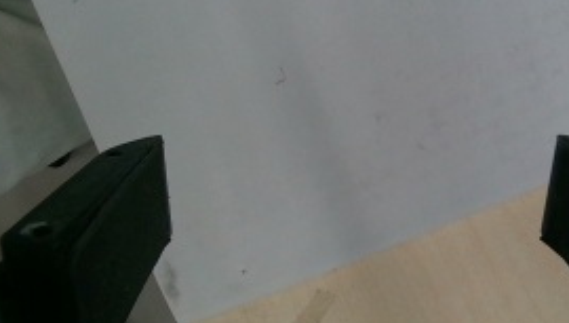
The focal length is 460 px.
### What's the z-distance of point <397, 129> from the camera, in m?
0.235

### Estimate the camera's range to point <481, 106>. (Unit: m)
0.233

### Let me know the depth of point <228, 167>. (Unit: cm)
23.9

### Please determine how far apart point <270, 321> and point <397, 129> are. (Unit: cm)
13.3

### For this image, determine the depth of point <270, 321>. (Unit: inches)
10.7

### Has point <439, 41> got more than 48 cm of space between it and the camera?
No.

